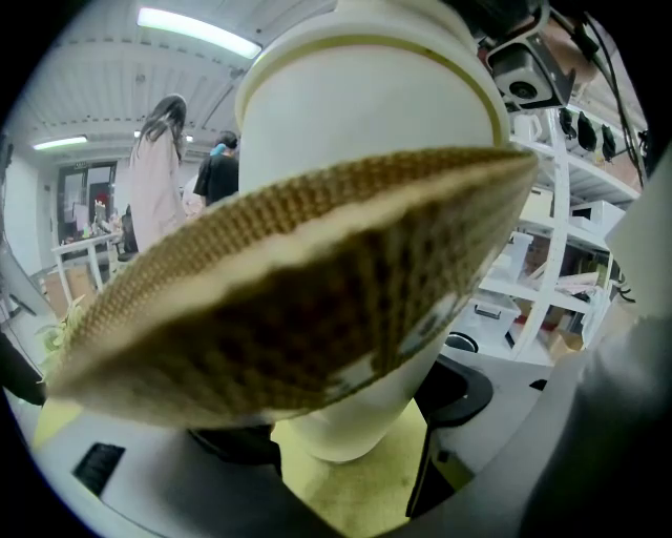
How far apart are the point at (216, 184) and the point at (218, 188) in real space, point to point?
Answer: 3.8 centimeters
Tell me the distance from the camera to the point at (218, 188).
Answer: 100.9 centimeters
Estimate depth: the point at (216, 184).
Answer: 98.8 centimeters
